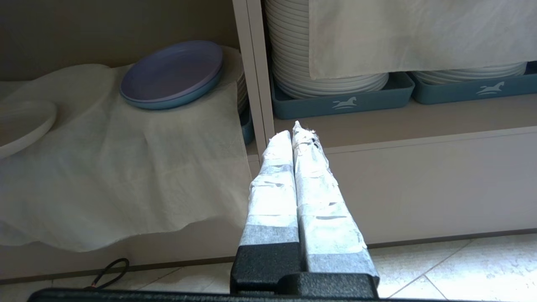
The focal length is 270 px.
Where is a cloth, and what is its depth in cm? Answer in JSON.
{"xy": [133, 171], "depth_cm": 45.7}
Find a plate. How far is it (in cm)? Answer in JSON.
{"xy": [172, 72], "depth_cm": 51.7}
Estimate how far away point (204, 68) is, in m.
0.486
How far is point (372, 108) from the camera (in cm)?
49.6
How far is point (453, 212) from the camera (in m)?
0.593
